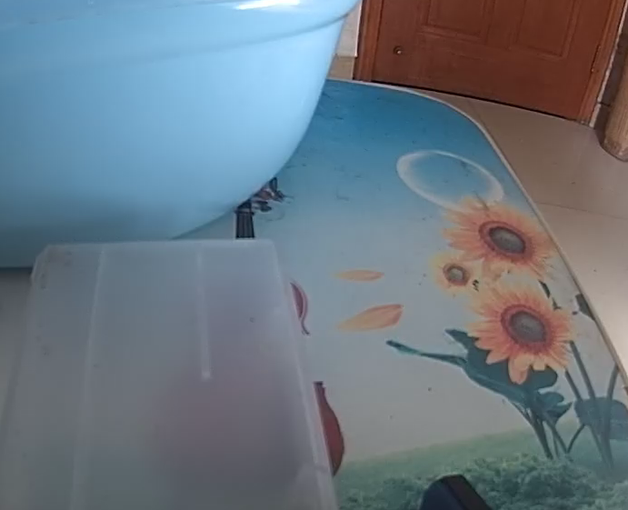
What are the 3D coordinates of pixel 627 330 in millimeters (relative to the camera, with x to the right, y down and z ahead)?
(669, 133, 1033)

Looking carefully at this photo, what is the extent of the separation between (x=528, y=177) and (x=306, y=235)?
138.8 centimetres

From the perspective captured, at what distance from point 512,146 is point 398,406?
5.134 ft

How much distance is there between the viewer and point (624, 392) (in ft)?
0.512

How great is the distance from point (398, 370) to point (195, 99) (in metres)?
0.087

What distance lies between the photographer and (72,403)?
90mm

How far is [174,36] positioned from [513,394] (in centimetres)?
12.6

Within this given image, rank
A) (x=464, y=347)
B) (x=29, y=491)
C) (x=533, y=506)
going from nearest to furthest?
(x=29, y=491) → (x=533, y=506) → (x=464, y=347)

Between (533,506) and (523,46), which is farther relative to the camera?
(523,46)

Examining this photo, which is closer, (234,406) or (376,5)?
(234,406)

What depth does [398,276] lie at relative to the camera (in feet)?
0.592

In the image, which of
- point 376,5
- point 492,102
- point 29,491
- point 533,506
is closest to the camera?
point 29,491

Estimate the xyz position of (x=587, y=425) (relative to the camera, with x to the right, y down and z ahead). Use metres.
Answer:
(0.082, 0.046, 0.143)

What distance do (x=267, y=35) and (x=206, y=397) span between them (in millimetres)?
83

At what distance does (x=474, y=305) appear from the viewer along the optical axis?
17.5 cm

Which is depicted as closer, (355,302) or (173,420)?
(173,420)

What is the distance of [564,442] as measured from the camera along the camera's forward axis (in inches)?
5.43

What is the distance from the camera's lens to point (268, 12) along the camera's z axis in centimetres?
11.6

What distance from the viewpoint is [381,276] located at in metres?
0.179

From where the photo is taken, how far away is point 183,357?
10.3cm

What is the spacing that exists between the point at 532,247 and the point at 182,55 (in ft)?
0.503

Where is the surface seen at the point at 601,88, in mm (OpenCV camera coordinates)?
(1042, -598, 1737)

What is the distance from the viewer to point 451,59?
1.682 m
